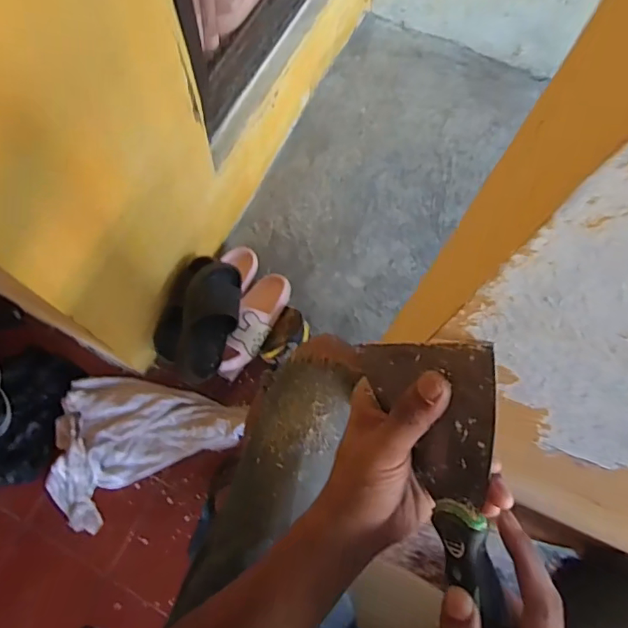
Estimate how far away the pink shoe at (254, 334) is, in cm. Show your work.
Edges: (280, 274), (220, 376)
Physical size parallel to the image plane ≈ 25.2 cm
Size in the image = √((280 − 220)² + (376 − 274)²) = 118 px
Focal length ≈ 510 px
Distance = focal length × physical size ÷ size in the image = 510 × 25.2 ÷ 118 = 108.9 cm
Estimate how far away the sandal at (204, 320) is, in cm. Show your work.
Edges: (218, 260), (200, 381)
Physical size parallel to the image plane ≈ 24.2 cm
Size in the image = √((218 − 200)² + (381 − 260)²) = 122 px
Distance = focal length × physical size ÷ size in the image = 510 × 24.2 ÷ 122 = 101.2 cm
